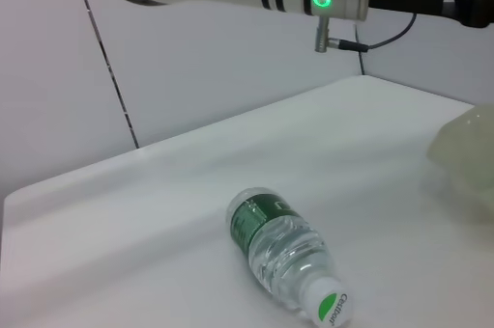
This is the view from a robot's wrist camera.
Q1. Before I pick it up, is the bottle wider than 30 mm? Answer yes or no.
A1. yes

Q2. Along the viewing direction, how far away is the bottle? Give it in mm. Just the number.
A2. 443

